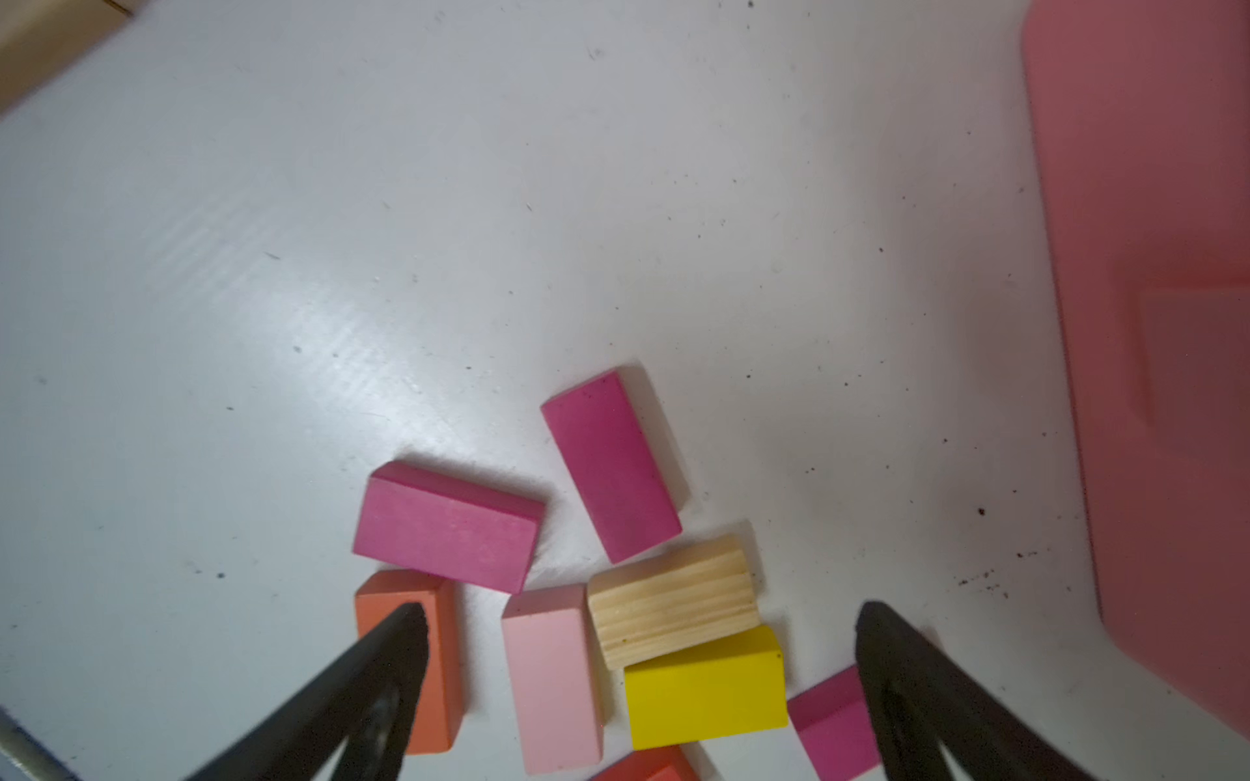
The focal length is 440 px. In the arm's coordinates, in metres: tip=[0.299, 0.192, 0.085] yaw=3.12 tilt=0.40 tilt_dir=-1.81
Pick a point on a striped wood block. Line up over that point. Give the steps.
Striped wood block: at (670, 602)
Where the gripper would land: (618, 520)
Offset right in the picture ~ 0.020 m
Offset up in the picture ~ -0.030 m
Picture right, in the arm's axes = (cos(yaw), sin(yaw)) = (cos(3.12), sin(3.12)) = (-1.000, 0.022)
Picture up, in the arm's axes = (-sin(yaw), cos(yaw)) = (-0.022, -1.000)
Move = offset right * picture right + offset up * picture up = 0.020 * (-1.000, 0.022) + (-0.030) * (-0.022, -1.000) = (-0.019, 0.030) m
Goal = tip + move = (0.299, 0.192) + (-0.019, 0.030) = (0.280, 0.222) m
Distance to move = sqrt((-0.019)**2 + 0.030**2) = 0.036 m
Lined up before moving (within 0.02 m)? 0.036 >= 0.02, so no
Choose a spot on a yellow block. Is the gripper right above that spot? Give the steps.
Yellow block: at (705, 688)
Where the gripper would land: (618, 520)
Offset right in the picture ~ 0.033 m
Offset up in the picture ~ -0.062 m
Picture right, in the arm's axes = (cos(yaw), sin(yaw)) = (cos(3.12), sin(3.12)) = (-1.000, 0.022)
Picture up, in the arm's axes = (-sin(yaw), cos(yaw)) = (-0.022, -1.000)
Move = offset right * picture right + offset up * picture up = 0.033 * (-1.000, 0.022) + (-0.062) * (-0.022, -1.000) = (-0.032, 0.063) m
Goal = tip + move = (0.299, 0.192) + (-0.032, 0.063) = (0.267, 0.255) m
Distance to move = sqrt((-0.032)**2 + 0.063**2) = 0.071 m
Lined up (within 0.02 m)? 0.071 >= 0.02, so no
